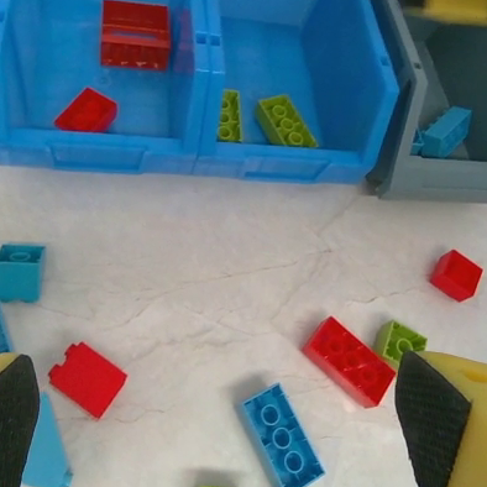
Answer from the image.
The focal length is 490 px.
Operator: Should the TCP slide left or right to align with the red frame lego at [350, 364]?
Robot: It's right for the red frame lego at [350, 364].
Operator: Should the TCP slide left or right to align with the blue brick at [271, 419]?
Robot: It's right for the blue brick at [271, 419].
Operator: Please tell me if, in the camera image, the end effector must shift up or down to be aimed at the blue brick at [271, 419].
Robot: Needs to go down.
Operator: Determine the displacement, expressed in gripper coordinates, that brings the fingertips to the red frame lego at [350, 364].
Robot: Move 102 mm right, 198 mm down and 200 mm forward.
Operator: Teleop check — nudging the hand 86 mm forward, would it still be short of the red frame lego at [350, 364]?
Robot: yes
